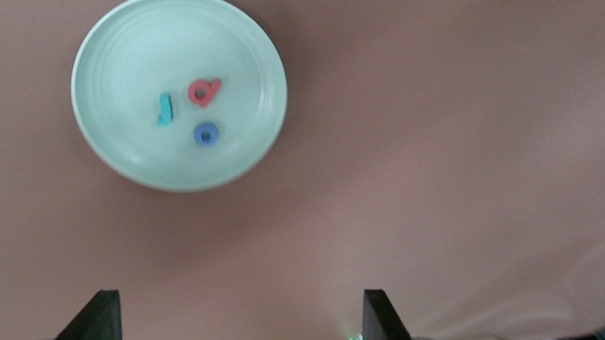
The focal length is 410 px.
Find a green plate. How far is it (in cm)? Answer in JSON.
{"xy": [165, 40], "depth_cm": 38.1}
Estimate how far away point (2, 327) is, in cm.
49.5
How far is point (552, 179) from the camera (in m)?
0.551
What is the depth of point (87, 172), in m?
0.429
